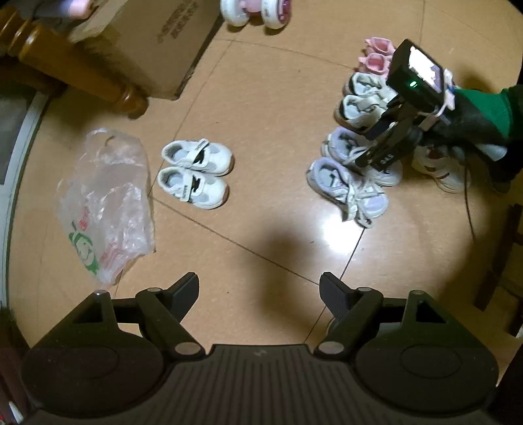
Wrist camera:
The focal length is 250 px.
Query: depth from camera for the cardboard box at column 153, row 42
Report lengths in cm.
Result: Roughly 40.1 cm from the viewpoint.
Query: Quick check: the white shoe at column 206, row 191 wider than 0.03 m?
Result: Yes.
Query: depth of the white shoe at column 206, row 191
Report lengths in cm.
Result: About 48.4 cm from the camera.
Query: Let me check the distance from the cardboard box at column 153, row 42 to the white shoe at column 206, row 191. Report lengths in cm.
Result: Around 36.9 cm, point to point.
